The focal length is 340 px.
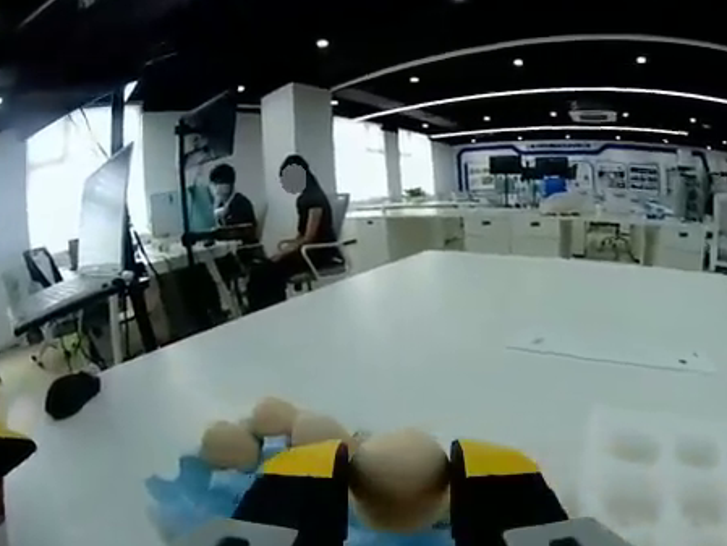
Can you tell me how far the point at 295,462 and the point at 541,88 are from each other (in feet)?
19.15

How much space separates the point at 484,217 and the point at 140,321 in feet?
8.49

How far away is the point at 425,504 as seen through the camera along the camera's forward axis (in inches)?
3.56

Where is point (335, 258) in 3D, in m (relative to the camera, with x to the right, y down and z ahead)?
(-0.197, -0.104, 2.435)

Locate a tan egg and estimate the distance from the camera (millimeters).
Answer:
[399,488], 91 millimeters

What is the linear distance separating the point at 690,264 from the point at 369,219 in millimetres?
2917

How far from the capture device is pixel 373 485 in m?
0.09

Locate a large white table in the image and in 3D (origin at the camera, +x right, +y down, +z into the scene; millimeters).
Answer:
[408, 318], at (74, 74, 554)

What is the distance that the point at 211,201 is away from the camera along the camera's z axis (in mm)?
1653

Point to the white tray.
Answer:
[692,467]

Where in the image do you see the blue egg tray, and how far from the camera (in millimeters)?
(195,509), 157 millimeters

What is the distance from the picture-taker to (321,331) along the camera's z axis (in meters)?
0.53

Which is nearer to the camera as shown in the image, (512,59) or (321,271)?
(321,271)

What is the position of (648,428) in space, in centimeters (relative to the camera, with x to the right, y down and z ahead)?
(21.1, 11.7, 17.0)

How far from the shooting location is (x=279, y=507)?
0.212 feet

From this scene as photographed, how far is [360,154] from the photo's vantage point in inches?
240.94

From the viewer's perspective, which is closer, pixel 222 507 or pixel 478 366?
pixel 222 507

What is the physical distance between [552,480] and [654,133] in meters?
7.02

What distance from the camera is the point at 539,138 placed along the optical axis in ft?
18.05

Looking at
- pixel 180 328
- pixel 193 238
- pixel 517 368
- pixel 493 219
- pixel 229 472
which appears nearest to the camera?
pixel 229 472

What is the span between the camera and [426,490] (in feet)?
0.30
